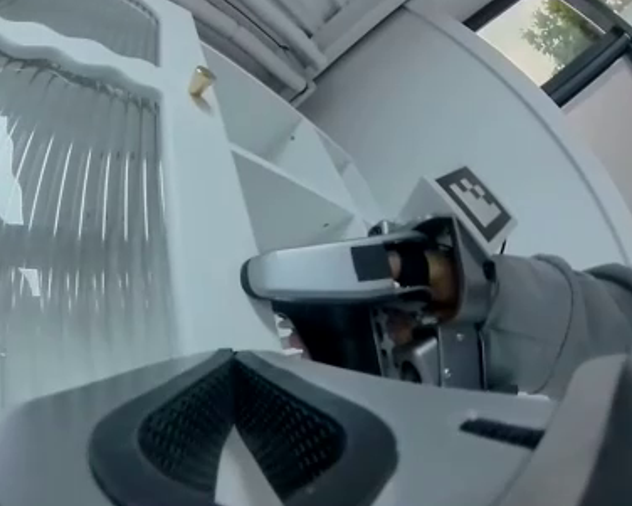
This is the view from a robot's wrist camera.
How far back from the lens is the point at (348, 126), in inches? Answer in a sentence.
From the lens, the point at (348, 126) is about 52 in away.
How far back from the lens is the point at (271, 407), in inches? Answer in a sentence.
From the lens, the point at (271, 407) is about 3 in away.
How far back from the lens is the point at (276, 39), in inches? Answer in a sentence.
From the lens, the point at (276, 39) is about 43 in away.
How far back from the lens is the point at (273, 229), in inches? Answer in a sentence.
From the lens, the point at (273, 229) is about 19 in away.
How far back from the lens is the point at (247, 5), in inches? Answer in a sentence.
From the lens, the point at (247, 5) is about 29 in away.
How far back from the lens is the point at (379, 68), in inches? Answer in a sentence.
From the lens, the point at (379, 68) is about 50 in away.
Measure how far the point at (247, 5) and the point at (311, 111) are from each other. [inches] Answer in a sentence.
The distance from the point at (247, 5) to the point at (311, 111) is 31 in.
